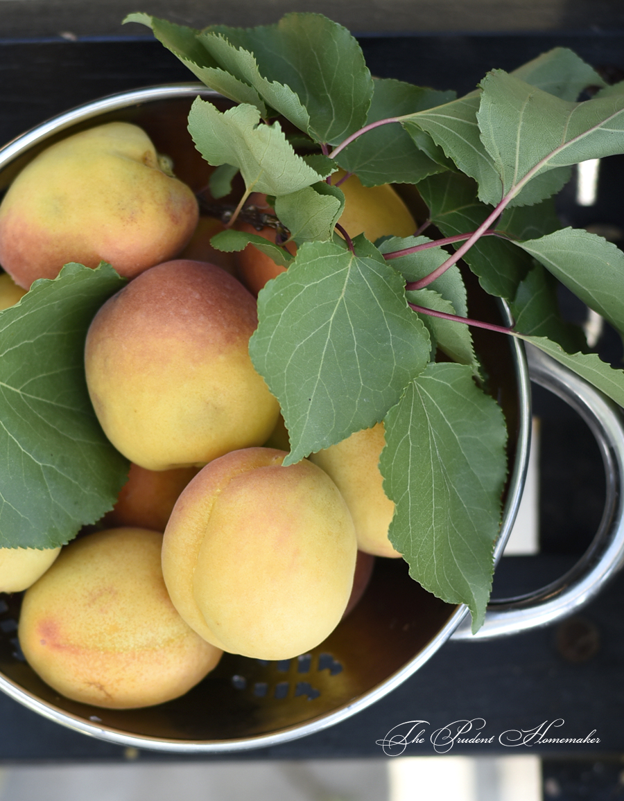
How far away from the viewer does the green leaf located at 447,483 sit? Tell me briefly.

It's 25.9cm away.

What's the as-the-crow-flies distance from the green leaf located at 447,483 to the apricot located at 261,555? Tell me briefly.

Looks like 5.4cm.

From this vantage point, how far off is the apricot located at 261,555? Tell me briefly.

The apricot located at 261,555 sits about 24.3cm away.

